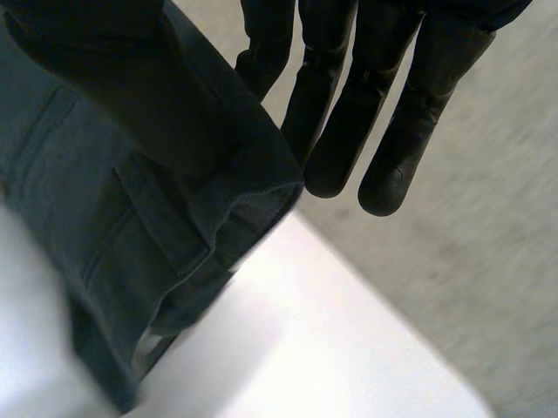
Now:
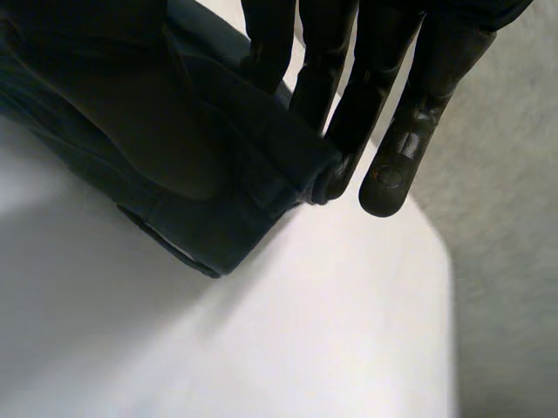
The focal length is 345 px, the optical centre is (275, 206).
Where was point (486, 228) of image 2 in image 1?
[523, 381]
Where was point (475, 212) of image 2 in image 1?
[505, 364]
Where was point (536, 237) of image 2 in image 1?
out of view
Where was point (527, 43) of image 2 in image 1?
[501, 209]
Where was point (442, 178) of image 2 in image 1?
[461, 332]
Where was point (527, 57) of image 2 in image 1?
[505, 219]
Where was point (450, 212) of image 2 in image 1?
[479, 366]
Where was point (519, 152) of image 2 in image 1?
[528, 302]
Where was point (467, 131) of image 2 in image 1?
[472, 285]
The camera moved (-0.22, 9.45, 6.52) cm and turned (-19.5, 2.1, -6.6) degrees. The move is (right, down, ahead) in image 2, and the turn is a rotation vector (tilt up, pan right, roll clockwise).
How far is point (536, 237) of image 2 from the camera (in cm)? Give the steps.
Match in image 1: out of view, so can't triangulate
Depth by eye ≈ 59.3 cm
